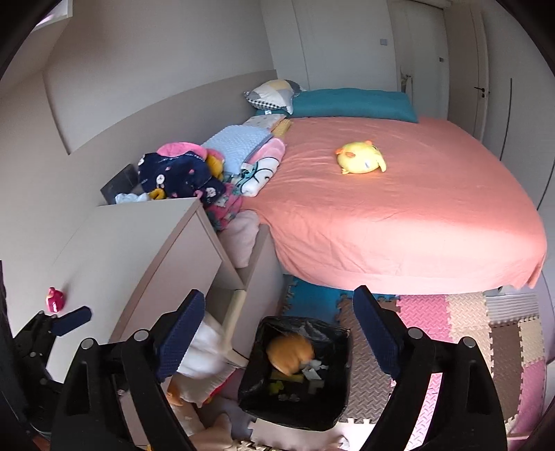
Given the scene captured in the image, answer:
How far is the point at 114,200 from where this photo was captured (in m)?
0.59

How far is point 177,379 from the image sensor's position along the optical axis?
23.10 inches

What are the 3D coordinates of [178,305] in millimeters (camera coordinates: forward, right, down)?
(340, -179, 127)

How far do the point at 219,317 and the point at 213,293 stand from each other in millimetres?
86

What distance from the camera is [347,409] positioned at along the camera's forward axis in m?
0.58

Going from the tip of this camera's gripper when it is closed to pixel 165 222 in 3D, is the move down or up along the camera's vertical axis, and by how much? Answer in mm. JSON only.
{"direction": "up", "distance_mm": 58}

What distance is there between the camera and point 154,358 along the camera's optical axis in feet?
0.21

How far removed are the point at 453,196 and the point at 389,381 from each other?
31.04 inches

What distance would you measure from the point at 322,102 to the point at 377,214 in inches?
50.43

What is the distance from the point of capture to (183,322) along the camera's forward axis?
0.09m

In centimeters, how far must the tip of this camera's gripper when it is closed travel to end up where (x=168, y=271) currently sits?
26.2

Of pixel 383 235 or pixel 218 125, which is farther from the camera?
pixel 218 125

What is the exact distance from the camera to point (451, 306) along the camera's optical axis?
747mm

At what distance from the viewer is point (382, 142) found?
104.3cm

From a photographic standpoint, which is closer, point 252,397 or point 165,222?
point 165,222

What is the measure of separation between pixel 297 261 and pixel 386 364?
78.1 centimetres

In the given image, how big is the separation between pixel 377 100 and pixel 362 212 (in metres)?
1.32

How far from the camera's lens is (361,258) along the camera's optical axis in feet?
2.46

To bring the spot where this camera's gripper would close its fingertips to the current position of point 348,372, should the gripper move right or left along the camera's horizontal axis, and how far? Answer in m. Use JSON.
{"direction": "right", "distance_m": 0.212}

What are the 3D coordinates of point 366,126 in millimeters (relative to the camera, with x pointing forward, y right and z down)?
(1270, 621, -764)

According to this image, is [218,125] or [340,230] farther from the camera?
[218,125]

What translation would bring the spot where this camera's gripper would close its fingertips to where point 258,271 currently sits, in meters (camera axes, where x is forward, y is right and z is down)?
(0.567, -0.066, 0.084)

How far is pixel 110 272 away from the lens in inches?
11.12

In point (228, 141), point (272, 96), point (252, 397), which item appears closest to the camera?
point (252, 397)

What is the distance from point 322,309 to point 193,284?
71.0 centimetres

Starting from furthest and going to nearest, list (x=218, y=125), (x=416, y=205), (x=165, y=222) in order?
1. (x=218, y=125)
2. (x=416, y=205)
3. (x=165, y=222)

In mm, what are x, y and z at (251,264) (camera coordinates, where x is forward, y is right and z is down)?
(663, -83, 93)
